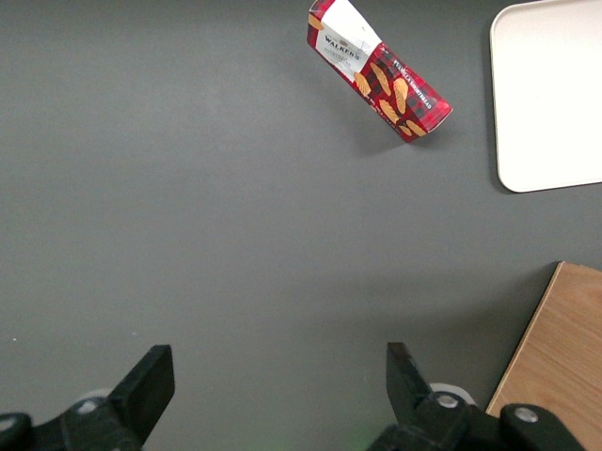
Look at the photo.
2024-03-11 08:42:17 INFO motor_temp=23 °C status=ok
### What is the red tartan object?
It is a Walkers-branded box with pictures of biscuits on it.

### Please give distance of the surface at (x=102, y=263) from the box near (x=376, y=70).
Approximately 19.8 inches

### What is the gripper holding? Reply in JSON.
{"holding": null}

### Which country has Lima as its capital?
Peru

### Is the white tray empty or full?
The part of the white tray in view is empty.

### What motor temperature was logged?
23 °C

